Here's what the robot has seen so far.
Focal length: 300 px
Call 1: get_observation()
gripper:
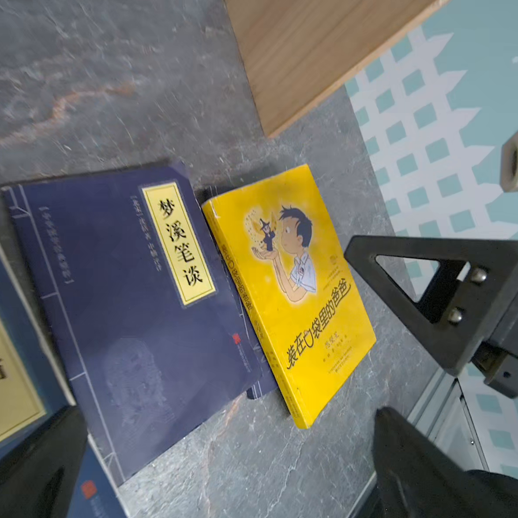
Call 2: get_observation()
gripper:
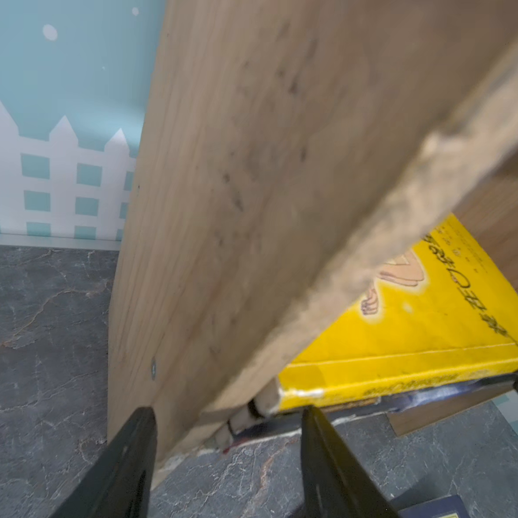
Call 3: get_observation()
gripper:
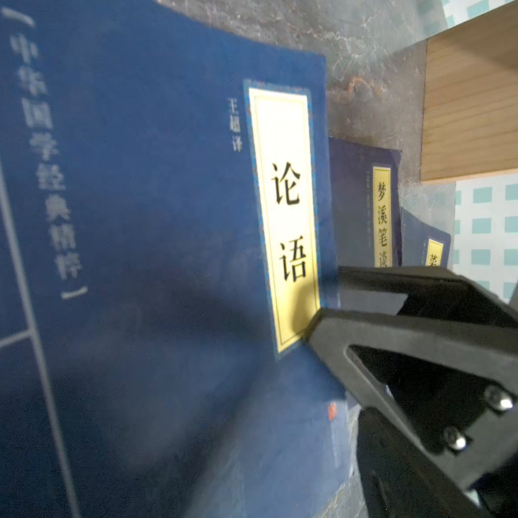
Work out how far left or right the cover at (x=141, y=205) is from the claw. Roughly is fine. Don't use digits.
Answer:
left two centimetres
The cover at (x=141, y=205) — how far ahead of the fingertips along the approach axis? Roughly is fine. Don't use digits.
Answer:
two centimetres
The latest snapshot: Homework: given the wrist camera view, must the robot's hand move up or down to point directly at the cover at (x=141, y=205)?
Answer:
up
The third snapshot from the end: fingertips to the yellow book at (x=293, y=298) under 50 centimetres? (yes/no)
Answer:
yes
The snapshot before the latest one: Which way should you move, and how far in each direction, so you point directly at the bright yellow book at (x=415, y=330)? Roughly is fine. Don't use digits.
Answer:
right eight centimetres, up one centimetre
